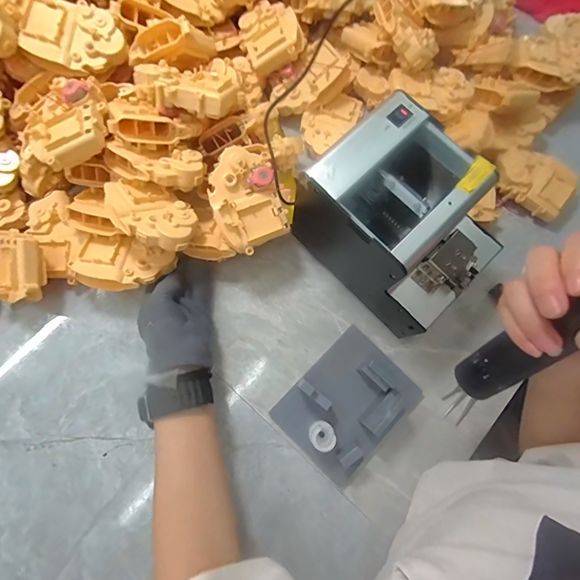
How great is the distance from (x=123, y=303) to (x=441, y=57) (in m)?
0.500

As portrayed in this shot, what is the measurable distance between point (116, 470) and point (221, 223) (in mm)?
282

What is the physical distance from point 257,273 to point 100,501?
0.291 metres

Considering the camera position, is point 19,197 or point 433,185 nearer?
point 433,185

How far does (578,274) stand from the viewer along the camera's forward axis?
0.195 m

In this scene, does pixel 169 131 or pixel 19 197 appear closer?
pixel 169 131

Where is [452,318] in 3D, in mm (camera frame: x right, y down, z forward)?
(197, 34, 417)

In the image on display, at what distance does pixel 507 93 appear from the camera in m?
0.401

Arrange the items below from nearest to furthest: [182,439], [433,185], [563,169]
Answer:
[182,439]
[433,185]
[563,169]

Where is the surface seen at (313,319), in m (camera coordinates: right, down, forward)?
(0.028, 0.035, 0.409)

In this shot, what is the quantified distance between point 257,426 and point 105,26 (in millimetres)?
454

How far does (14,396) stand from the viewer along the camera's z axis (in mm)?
379

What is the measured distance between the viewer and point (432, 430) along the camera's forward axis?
1.263 feet

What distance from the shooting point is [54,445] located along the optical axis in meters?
0.367

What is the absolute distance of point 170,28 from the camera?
0.348m

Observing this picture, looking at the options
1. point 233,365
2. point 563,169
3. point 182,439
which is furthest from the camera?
point 563,169

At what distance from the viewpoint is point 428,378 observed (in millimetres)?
399

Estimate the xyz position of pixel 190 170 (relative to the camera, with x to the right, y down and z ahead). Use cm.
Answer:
(-10.0, -12.0, 34.6)

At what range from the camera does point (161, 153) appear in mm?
357

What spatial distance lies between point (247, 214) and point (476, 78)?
1.101ft

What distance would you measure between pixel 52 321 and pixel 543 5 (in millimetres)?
806

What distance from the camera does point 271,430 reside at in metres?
0.380

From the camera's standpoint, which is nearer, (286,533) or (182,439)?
(182,439)
